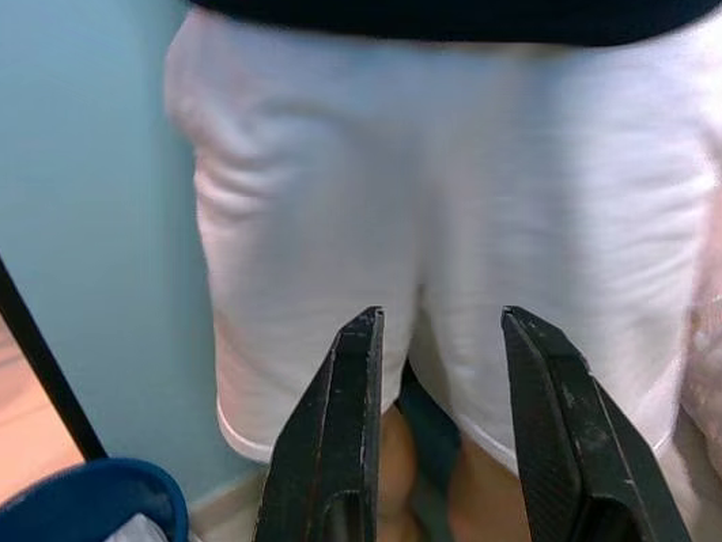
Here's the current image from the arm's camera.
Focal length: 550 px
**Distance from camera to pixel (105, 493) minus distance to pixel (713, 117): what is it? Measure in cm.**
53 cm

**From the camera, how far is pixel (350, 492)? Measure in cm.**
7 cm

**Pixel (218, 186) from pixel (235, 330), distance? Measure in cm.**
11 cm

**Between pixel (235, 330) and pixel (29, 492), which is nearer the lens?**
Pixel (235, 330)

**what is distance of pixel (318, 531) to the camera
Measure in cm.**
6 cm

